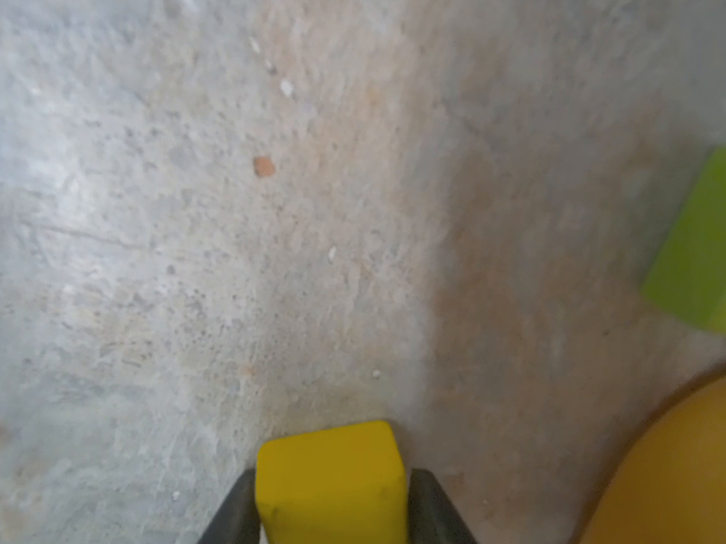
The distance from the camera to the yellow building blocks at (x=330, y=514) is 8 centimetres.
